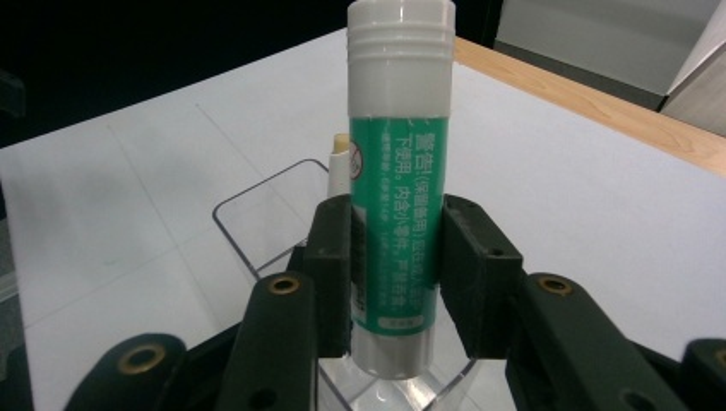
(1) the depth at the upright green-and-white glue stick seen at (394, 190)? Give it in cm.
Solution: ~8.9 cm.
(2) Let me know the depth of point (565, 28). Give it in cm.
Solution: ~156.8 cm.
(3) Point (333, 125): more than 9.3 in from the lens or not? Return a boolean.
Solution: True
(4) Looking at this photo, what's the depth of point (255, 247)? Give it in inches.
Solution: ~8.3 in.
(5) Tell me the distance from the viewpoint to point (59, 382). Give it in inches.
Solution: ~8.9 in.
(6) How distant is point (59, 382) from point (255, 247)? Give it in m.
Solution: ~0.153 m.
